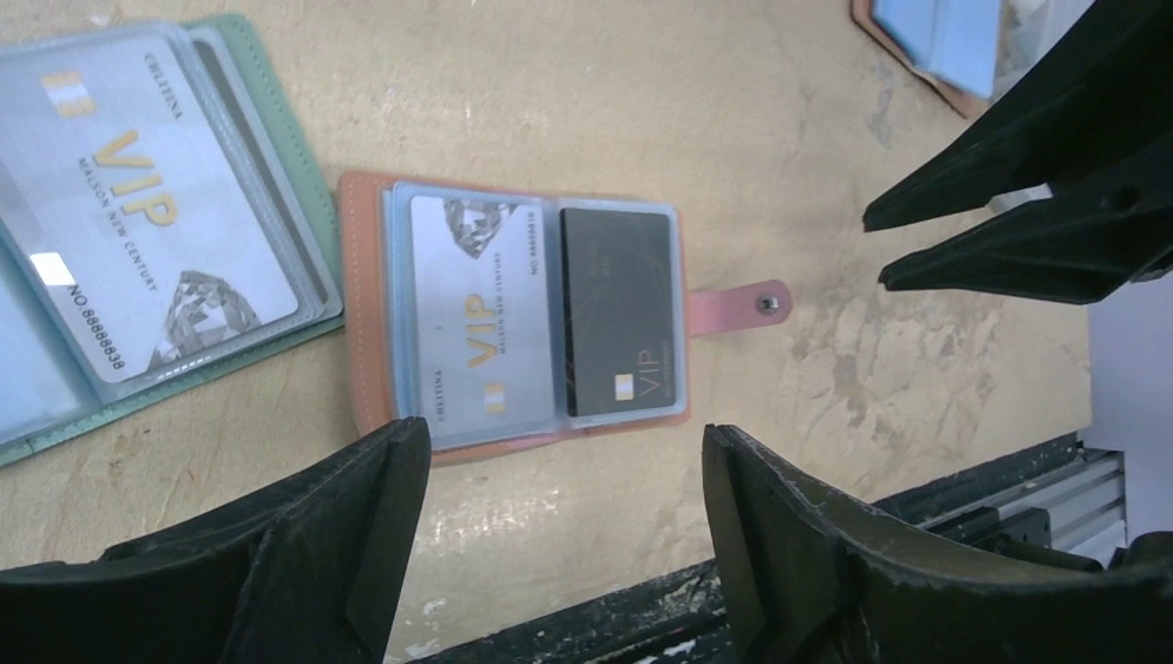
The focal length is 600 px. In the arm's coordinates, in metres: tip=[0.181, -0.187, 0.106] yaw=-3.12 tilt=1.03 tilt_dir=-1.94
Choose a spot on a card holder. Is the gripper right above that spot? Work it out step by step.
Card holder: pixel (446, 245)
Where the gripper would land: (453, 418)
Gap right in the picture: about -0.006 m
Gap up in the picture: about 0.062 m
Picture right, in the arm's axes = (cos(yaw), sin(yaw)) = (cos(-3.12), sin(-3.12)) = (-1.000, -0.022)
Picture up, in the arm's axes = (-sin(yaw), cos(yaw)) = (0.022, -1.000)
Move = gap right * picture right + gap up * picture up = -0.006 * (-1.000, -0.022) + 0.062 * (0.022, -1.000) = (0.007, -0.062) m
Goal = tip + move = (0.181, -0.187) + (0.007, -0.062) = (0.188, -0.249) m
Length of the move = sqrt(0.007^2 + (-0.062)^2) = 0.062 m
Lined up (within 0.02 m)? 0.062 >= 0.02, so no
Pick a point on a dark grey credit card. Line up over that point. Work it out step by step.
Dark grey credit card: pixel (617, 242)
Where the gripper would land: (453, 418)
Gap right in the picture: about 0.069 m
Gap up in the picture: about 0.073 m
Picture right, in the arm's axes = (cos(yaw), sin(yaw)) = (cos(-3.12), sin(-3.12)) = (-1.000, -0.022)
Picture up, in the arm's axes = (-sin(yaw), cos(yaw)) = (0.022, -1.000)
Move = gap right * picture right + gap up * picture up = 0.069 * (-1.000, -0.022) + 0.073 * (0.022, -1.000) = (-0.067, -0.075) m
Goal = tip + move = (0.181, -0.187) + (-0.067, -0.075) = (0.114, -0.262) m
Length of the move = sqrt((-0.067)^2 + (-0.075)^2) = 0.101 m
Lined up before moving (within 0.02 m)? 0.101 >= 0.02, so no
